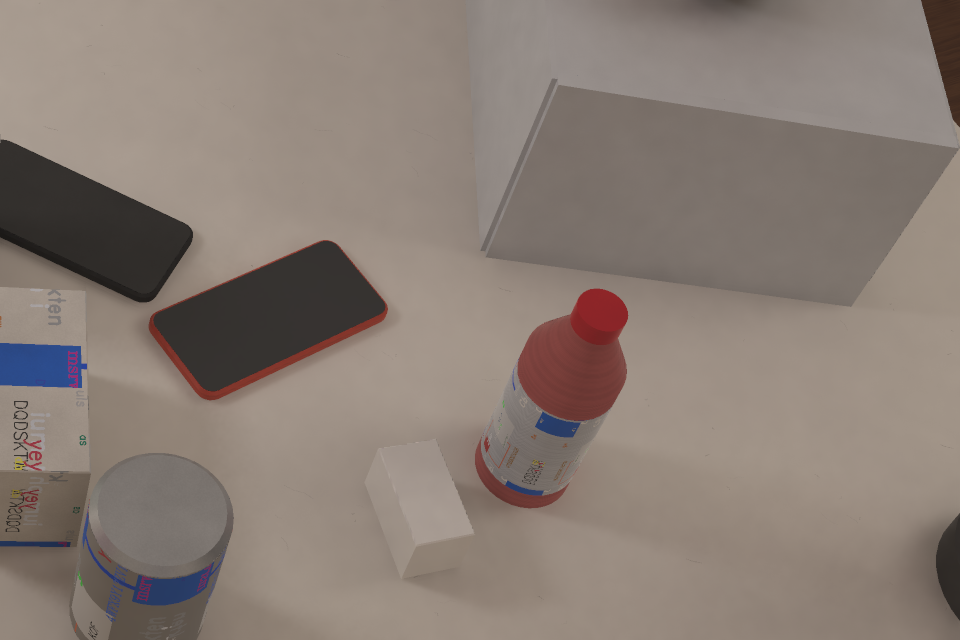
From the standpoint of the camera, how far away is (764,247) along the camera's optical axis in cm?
129.1

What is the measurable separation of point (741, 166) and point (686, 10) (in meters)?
0.107

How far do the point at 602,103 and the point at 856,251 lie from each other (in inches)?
9.32

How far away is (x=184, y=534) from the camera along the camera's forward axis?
0.970m

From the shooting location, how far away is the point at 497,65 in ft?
4.286

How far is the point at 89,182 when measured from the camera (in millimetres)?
1224

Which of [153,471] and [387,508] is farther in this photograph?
[387,508]

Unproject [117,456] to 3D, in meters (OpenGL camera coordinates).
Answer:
(-0.212, -0.080, -1.117)

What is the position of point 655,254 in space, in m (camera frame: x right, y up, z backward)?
(0.119, 0.044, -1.292)

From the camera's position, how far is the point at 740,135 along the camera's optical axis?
1201 millimetres

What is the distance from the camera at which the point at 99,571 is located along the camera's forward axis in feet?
3.193

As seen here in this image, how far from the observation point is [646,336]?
1281mm

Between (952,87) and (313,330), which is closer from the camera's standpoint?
(313,330)

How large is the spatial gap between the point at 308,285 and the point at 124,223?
0.402 ft

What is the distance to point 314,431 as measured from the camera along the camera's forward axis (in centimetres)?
116.4

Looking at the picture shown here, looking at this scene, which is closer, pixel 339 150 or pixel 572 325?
pixel 572 325

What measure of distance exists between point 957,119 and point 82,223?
6.528 feet

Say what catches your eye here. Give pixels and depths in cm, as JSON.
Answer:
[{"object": "can", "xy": [150, 550], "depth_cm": 96.0}]
